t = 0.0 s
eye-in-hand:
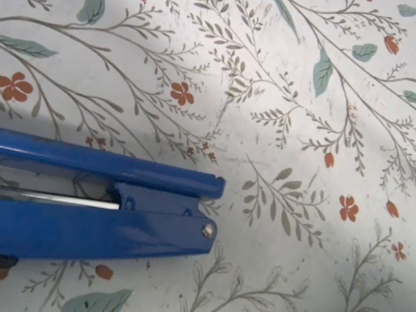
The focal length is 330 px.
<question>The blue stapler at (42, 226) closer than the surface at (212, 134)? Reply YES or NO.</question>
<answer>YES</answer>
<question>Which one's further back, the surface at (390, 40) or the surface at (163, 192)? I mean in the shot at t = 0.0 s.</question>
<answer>the surface at (390, 40)</answer>
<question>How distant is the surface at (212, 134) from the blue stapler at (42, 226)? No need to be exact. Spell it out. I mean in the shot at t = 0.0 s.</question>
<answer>eleven centimetres</answer>
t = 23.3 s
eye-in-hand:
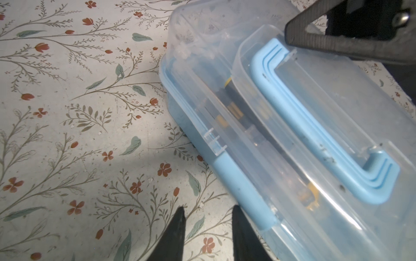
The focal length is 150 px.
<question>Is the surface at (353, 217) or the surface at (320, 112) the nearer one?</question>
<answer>the surface at (353, 217)</answer>
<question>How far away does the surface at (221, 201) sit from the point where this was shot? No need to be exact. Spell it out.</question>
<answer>nineteen centimetres</answer>
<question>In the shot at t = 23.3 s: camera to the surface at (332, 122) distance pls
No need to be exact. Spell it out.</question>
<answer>eleven centimetres</answer>
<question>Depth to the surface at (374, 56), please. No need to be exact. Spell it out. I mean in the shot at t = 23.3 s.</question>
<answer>ten centimetres</answer>
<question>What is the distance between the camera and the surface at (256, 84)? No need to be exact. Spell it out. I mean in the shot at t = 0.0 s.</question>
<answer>twenty-three centimetres</answer>
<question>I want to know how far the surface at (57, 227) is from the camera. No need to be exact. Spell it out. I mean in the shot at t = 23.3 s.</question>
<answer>fourteen centimetres</answer>
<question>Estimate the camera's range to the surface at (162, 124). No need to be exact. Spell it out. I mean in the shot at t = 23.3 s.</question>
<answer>twenty-one centimetres</answer>
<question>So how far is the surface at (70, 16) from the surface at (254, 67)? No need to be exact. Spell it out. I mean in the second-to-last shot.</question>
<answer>twelve centimetres</answer>
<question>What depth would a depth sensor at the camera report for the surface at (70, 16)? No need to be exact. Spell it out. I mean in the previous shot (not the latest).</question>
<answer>eighteen centimetres</answer>
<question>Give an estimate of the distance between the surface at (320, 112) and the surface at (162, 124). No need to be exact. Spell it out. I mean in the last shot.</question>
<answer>eighteen centimetres</answer>
